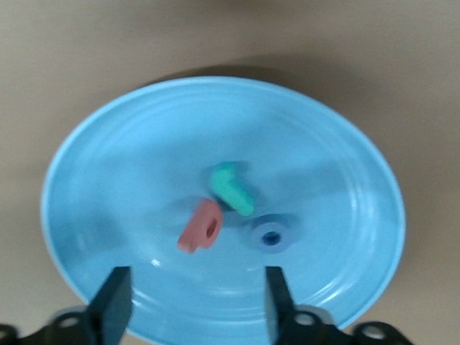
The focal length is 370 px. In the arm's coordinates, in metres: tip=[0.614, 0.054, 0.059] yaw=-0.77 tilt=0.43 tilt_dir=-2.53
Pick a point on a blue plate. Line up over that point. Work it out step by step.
Blue plate: at (127, 181)
Going straight down, the gripper lands at: (209, 211)
Error right in the picture ≈ -0.046 m
Error up in the picture ≈ 0.016 m
Picture right, in the arm's axes = (cos(yaw), sin(yaw)) = (cos(-0.77), sin(-0.77)) = (0.718, -0.696)
Picture up, in the arm's axes = (-sin(yaw), cos(yaw)) = (0.696, 0.718)
Move = error right · picture right + error up · picture up = -0.046 · (0.718, -0.696) + 0.016 · (0.696, 0.718) = (-0.022, 0.044) m
New position = tip + move = (0.614, 0.054) + (-0.022, 0.044) = (0.592, 0.098) m
Distance to move = √((-0.022)² + 0.044²) = 0.049 m
Already lined up (within 0.02 m)? 0.049 ≥ 0.02, so no
